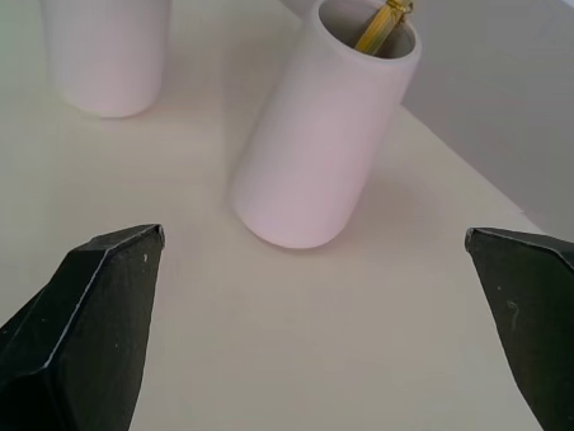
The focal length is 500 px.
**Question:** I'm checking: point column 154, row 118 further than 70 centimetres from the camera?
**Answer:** no

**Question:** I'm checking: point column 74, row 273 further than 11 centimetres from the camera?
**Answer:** no

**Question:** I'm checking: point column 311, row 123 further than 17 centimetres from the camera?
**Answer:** yes

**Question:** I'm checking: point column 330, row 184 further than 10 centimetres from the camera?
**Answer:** yes

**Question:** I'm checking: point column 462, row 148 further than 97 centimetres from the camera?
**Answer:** no

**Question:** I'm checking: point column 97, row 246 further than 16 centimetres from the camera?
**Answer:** no

